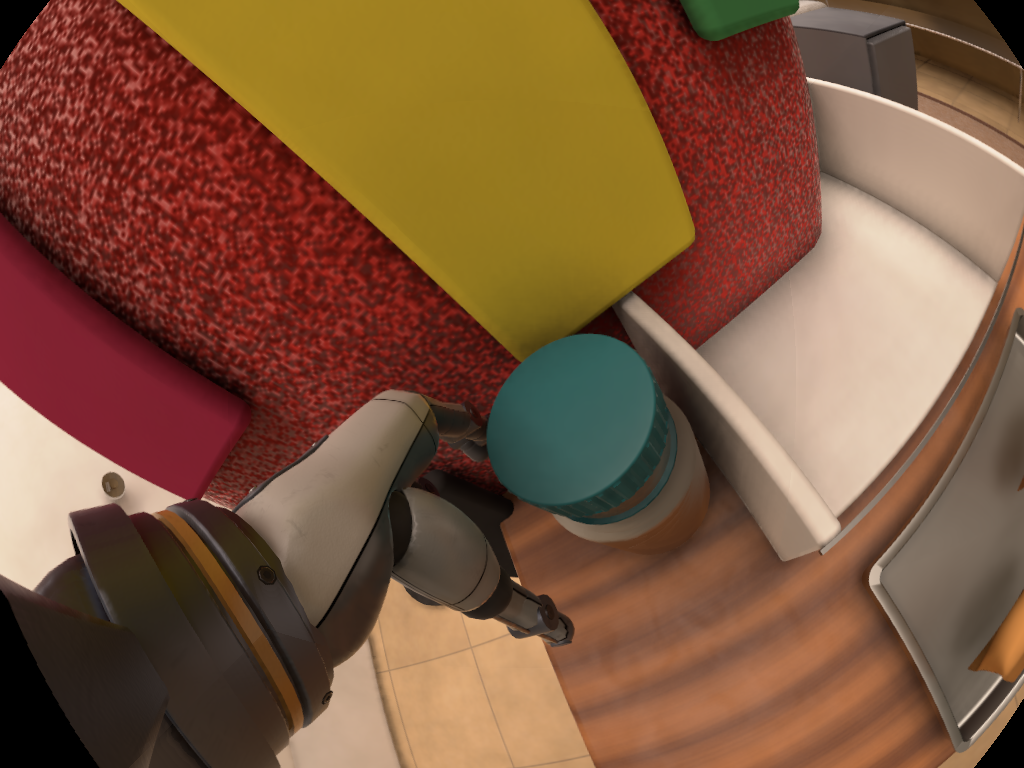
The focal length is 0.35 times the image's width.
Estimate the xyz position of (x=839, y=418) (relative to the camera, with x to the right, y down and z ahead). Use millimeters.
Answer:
(234, 25, 184)

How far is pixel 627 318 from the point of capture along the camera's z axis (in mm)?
201

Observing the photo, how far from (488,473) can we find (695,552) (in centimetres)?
17.9

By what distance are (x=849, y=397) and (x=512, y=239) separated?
0.260 m

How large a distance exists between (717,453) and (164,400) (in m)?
0.324

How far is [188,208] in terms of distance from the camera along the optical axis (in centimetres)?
10.2

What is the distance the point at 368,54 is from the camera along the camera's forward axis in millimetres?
79

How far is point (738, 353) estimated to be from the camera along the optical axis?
25.7 centimetres

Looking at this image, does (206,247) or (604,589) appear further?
(604,589)

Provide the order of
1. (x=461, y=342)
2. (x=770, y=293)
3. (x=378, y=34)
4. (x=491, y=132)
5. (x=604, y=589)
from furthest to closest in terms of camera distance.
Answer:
(x=770, y=293), (x=604, y=589), (x=461, y=342), (x=491, y=132), (x=378, y=34)

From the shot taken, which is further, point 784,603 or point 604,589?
point 604,589

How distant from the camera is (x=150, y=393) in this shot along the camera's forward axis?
0.123 meters

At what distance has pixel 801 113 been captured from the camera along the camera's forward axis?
149mm

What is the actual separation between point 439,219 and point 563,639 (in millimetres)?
186

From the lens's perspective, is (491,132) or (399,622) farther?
(399,622)

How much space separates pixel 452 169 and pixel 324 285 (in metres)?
0.084

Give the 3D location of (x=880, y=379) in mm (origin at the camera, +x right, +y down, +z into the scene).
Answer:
(275, -3, 170)

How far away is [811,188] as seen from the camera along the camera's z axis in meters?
0.198

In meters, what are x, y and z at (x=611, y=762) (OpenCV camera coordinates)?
(0.072, 0.275, 0.152)

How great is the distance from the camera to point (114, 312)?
0.107 meters

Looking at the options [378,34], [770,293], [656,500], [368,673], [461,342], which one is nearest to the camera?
[378,34]

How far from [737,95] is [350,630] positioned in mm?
294

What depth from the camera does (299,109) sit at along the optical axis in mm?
83
